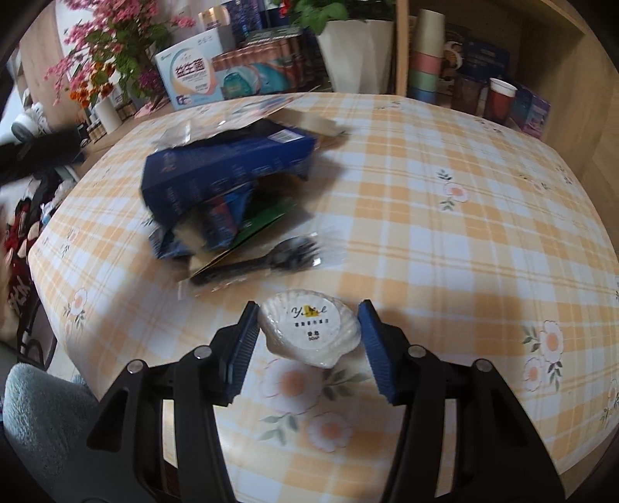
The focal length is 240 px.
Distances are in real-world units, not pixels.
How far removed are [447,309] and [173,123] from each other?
0.61 m

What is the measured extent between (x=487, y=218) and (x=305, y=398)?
223mm

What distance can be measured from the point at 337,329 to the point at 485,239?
16.6 cm

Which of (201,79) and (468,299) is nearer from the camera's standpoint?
(468,299)

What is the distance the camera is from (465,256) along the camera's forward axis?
16.5 centimetres

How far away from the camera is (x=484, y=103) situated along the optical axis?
35.1 centimetres

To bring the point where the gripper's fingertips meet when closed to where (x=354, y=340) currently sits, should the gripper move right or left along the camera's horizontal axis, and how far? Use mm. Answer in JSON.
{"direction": "right", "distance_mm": 20}

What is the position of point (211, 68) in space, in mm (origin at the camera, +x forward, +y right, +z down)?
(484, -275, -504)

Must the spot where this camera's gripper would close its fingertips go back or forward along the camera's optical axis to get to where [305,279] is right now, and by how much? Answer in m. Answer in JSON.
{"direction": "forward", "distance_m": 0.042}

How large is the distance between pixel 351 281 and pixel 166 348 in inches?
5.86

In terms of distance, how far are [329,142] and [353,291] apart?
202mm

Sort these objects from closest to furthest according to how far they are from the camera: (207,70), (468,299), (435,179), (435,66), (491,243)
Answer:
(468,299), (491,243), (435,179), (435,66), (207,70)

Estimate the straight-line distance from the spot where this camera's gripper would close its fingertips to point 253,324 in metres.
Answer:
0.04

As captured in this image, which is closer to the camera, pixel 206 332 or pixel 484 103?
pixel 206 332

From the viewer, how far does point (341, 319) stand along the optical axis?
10.8cm

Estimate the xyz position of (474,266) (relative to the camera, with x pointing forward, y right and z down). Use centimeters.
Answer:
(15.9, 13.3, 1.4)

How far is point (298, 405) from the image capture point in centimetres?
12.0

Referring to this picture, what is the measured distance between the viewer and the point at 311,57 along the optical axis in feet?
1.59

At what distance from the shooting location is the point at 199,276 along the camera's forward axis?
18.1cm

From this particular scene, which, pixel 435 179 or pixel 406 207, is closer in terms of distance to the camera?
pixel 406 207

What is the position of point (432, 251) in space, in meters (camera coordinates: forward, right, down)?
(0.172, 0.097, 0.002)

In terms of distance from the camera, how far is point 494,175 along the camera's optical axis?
223 mm

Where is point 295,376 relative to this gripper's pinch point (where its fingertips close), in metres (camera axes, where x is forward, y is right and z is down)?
(0.002, -0.010, 0.042)

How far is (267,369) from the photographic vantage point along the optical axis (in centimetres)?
13.5

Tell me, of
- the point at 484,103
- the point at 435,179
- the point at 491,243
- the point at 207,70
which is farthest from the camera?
the point at 207,70

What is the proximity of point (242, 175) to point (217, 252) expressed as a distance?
0.06 meters

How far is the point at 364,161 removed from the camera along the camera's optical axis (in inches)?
9.78
